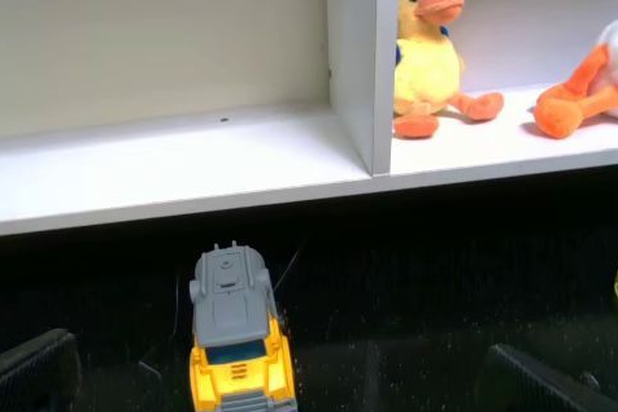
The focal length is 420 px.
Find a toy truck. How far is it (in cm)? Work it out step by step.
Position in the image: (242, 359)
Opposite edges: (193, 343), (283, 330)
Span in the image = √((283 - 193)² + (343 - 330)²) = 91 px
Physical span ≈ 5.1 cm
Distance from the camera = focal length · physical span / span in the image = 420 · 5.1 / 91 = 23.5 cm
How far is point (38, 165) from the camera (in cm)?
38.4
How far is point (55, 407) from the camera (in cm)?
9.0
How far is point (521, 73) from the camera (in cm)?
40.1
